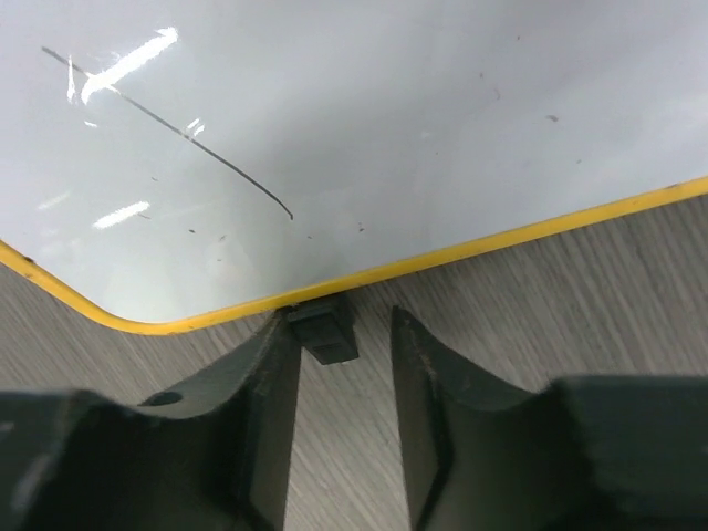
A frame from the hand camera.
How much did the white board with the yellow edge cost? Can't tell from the photo.
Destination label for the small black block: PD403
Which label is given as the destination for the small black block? PD403
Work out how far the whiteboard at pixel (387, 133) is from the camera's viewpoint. Depth: 5.2 inches.
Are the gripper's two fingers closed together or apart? The two fingers are apart, with a gap between them.
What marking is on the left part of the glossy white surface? There is a thin dark line running diagonally across it.
